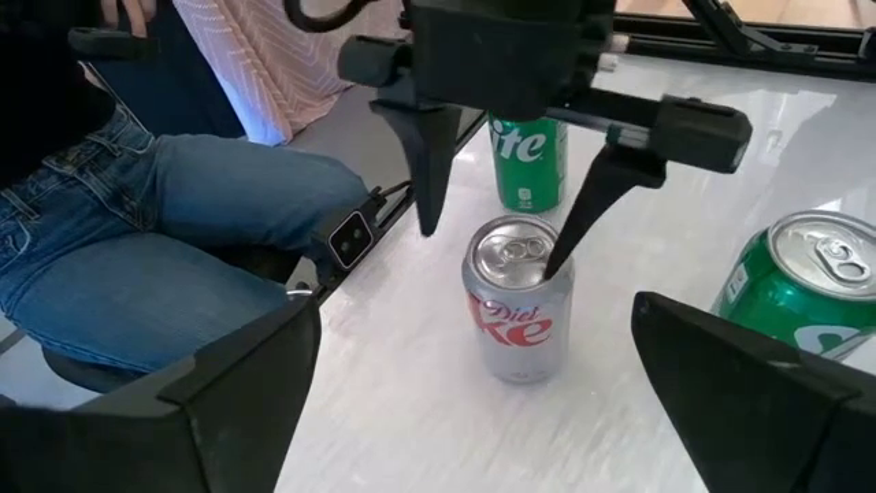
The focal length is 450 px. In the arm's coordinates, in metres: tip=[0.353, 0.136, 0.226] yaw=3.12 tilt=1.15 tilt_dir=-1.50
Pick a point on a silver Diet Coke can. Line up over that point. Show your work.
Silver Diet Coke can: at (520, 304)
Where the gripper would land: below the picture
Gap right in the picture ≈ 0.014 m
Gap up in the picture ≈ 0.082 m
Picture right, in the arm's axes = (cos(yaw), sin(yaw)) = (cos(3.12), sin(3.12)) = (-1.000, 0.022)
Picture up, in the arm's axes = (-sin(yaw), cos(yaw)) = (-0.022, -1.000)
Move = gap right · picture right + gap up · picture up = 0.014 · (-1.000, 0.022) + 0.082 · (-0.022, -1.000) = (-0.016, -0.082) m
Target = tip + move = (0.353, 0.136) + (-0.016, -0.082) = (0.337, 0.054) m
Distance to move = √((-0.016)² + (-0.082)²) = 0.084 m
Lined up to begin with (within 0.02 m)? 0.084 ≥ 0.02, so no
